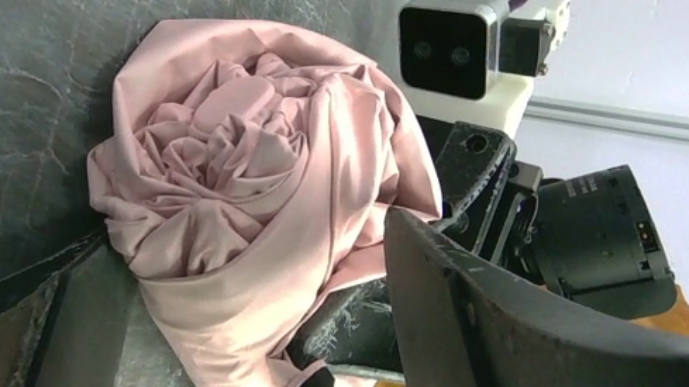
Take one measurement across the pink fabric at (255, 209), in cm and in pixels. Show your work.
True size ≈ 10.3 cm
Edges: (196, 383), (316, 34)
Size in pixels = √((316 - 196)² + (383 - 34)²) = 369 px
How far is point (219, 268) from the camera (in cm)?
12.8
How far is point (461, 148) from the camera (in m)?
0.215
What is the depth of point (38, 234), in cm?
12.4
